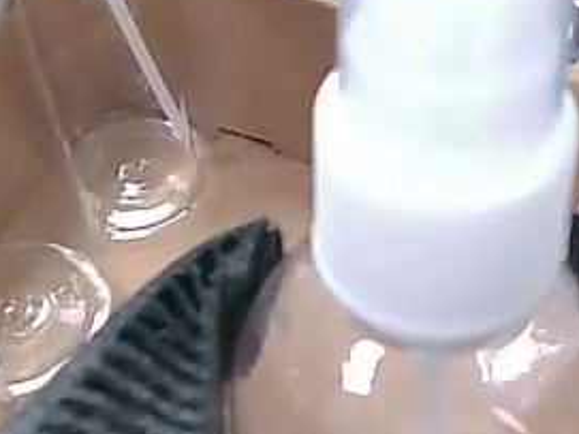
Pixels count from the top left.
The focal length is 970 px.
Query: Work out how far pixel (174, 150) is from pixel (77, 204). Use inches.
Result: about 1.0 inches
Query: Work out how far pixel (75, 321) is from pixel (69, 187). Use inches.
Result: about 1.5 inches
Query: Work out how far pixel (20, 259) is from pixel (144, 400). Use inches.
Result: about 5.1 inches
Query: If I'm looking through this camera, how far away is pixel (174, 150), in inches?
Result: about 9.0 inches
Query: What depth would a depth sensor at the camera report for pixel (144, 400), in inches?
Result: about 4.0 inches
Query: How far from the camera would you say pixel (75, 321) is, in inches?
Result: about 8.3 inches
